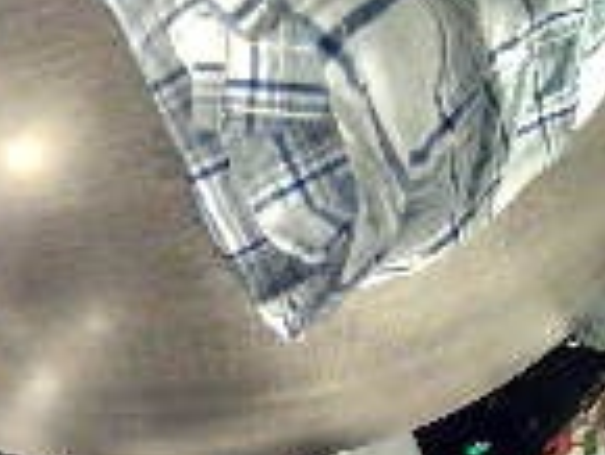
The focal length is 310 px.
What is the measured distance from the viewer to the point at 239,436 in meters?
0.18

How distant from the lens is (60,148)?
77 mm

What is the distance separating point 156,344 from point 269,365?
0.189 feet

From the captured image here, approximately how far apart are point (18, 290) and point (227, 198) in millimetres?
100

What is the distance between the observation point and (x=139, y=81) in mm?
79

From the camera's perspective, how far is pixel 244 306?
0.429 ft

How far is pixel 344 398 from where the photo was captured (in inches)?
7.56

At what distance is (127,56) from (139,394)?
0.16 metres

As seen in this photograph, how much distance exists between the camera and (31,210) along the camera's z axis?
0.268 ft

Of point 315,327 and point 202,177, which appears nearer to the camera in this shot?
point 202,177

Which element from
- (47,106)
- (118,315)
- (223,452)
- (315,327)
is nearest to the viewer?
(47,106)

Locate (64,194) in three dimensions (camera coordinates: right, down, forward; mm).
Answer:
(-79, -11, 84)

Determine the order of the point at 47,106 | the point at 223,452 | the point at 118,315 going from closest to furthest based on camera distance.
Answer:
1. the point at 47,106
2. the point at 118,315
3. the point at 223,452

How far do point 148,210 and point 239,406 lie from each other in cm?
13.1

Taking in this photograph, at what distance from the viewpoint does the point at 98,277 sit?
0.10m

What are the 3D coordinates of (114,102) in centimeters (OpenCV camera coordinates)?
(-5.4, -3.9, 7.8)

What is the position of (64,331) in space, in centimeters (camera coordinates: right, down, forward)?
(-10.2, 5.2, 11.0)

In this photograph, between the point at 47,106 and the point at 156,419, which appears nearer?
the point at 47,106

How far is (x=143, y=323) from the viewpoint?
0.12m

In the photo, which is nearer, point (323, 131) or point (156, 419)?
point (323, 131)

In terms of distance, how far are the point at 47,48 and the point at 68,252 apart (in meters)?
0.08

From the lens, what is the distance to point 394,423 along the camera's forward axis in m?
0.24
